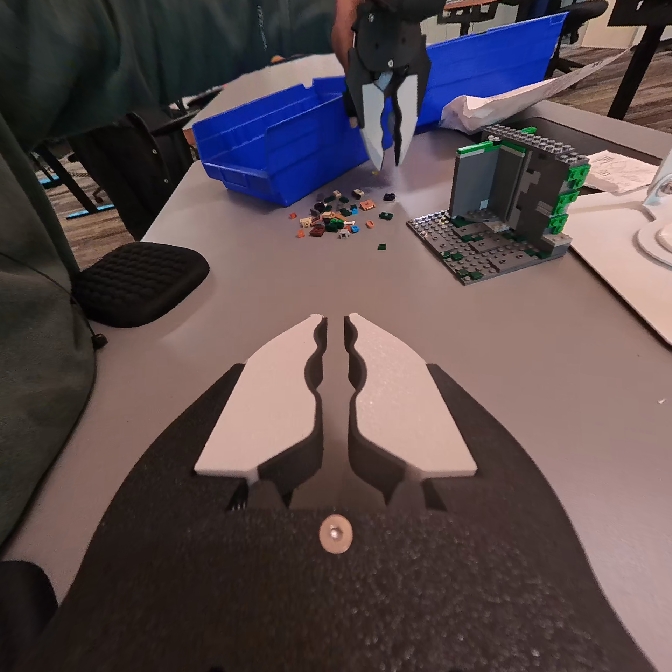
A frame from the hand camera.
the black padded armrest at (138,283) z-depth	12 inches
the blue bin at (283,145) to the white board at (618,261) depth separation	5 inches
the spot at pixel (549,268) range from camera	10 inches
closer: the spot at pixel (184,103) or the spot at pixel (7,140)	The spot at pixel (7,140)
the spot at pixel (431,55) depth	18 inches
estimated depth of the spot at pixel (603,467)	6 inches
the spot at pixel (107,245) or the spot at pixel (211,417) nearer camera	The spot at pixel (211,417)
